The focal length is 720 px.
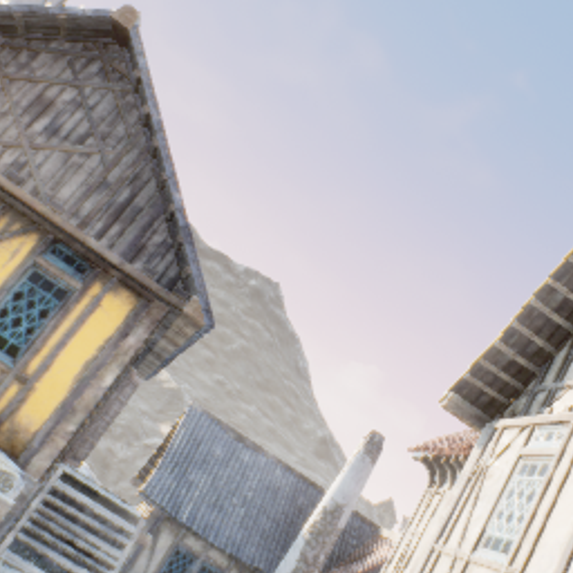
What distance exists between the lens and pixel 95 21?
34.7 ft

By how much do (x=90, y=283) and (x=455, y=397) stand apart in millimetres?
5666

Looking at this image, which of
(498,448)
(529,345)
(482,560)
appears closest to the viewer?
(482,560)

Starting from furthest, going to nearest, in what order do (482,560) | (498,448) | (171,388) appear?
(171,388), (498,448), (482,560)

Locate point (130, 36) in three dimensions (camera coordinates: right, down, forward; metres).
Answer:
(-2.17, -3.59, 10.53)

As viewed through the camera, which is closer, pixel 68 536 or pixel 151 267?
pixel 151 267

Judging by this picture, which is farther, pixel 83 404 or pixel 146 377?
pixel 146 377

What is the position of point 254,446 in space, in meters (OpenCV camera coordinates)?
(-0.93, 5.25, 24.02)

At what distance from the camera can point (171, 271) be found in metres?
10.7

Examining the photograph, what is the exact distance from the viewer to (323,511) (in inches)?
833

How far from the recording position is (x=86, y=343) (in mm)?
10546

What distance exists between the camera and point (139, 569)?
68.0 feet

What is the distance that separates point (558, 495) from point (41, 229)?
776 cm

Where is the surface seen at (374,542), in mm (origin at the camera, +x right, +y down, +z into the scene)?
(2989, 8335, 23367)

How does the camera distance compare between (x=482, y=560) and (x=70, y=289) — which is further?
(x=70, y=289)

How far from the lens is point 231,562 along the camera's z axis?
21.3 m

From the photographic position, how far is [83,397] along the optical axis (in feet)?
34.3

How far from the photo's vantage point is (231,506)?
2200 centimetres

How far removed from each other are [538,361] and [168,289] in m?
5.57

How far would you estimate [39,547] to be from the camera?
1182 cm

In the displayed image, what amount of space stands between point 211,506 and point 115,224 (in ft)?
43.2

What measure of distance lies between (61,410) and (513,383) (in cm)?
650

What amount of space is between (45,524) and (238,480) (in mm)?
11073
